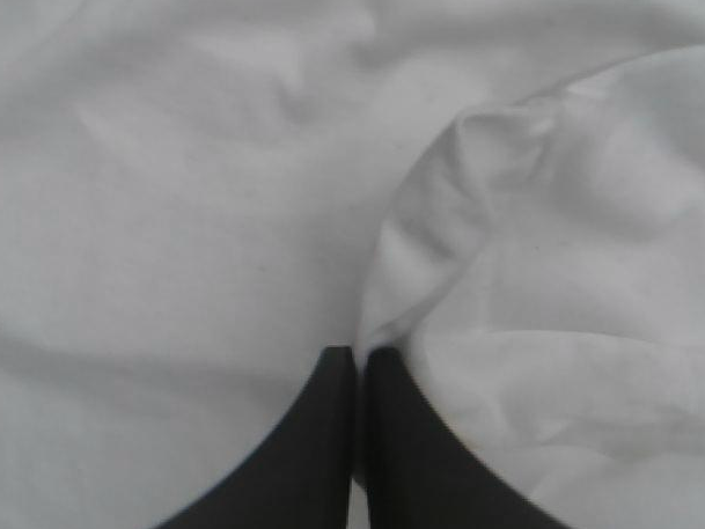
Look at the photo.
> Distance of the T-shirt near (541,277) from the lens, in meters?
approximately 0.159 m
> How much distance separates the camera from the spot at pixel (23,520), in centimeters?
approximately 22.8 cm
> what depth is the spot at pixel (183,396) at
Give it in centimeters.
approximately 20.0 cm
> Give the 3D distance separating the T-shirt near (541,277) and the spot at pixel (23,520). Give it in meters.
approximately 0.215 m
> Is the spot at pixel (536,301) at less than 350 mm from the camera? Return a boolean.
true
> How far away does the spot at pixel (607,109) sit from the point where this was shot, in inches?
approximately 5.8 in
